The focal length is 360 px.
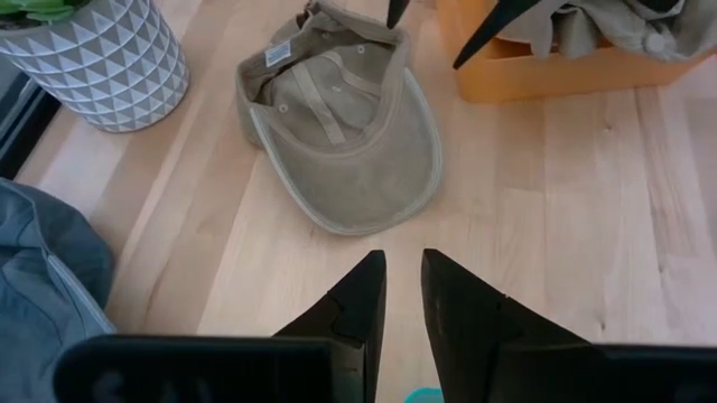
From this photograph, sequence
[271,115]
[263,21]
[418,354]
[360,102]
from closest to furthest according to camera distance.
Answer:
[418,354] → [271,115] → [360,102] → [263,21]

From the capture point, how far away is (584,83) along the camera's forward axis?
369mm

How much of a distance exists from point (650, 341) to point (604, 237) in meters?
0.088

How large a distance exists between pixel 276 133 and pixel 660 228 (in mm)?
355

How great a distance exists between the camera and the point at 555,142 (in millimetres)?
363

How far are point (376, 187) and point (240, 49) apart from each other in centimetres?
24.6

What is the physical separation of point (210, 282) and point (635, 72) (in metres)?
0.458

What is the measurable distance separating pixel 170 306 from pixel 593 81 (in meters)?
0.458

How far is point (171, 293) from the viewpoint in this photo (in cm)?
31.5

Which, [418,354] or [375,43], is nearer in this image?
[418,354]

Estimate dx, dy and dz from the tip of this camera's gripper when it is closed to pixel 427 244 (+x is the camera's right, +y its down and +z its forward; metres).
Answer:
(0.049, 0.016, 0.215)

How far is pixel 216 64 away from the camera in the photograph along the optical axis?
421 millimetres

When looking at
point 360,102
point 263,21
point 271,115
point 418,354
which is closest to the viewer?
point 418,354

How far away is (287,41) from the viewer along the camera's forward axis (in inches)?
13.96

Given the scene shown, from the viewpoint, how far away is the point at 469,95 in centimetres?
37.9

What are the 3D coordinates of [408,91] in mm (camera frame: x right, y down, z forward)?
(44, -108, 344)

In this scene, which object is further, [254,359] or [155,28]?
[155,28]

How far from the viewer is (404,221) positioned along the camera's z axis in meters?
0.335

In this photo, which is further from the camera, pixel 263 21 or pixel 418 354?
pixel 263 21

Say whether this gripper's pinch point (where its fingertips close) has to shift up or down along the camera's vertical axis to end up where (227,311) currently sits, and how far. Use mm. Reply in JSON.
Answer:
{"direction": "down", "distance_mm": 72}

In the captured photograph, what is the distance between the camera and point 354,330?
0.062m

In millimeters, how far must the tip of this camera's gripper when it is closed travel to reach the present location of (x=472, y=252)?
229

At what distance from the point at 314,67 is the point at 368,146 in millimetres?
96

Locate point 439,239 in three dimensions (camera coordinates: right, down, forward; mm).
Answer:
(70, 31, 326)

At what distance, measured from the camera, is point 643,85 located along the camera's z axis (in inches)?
15.13

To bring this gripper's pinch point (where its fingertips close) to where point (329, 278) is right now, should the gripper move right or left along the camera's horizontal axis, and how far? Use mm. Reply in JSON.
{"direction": "left", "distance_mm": 37}

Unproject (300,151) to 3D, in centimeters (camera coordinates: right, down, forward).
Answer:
(-5.6, -5.0, 33.8)
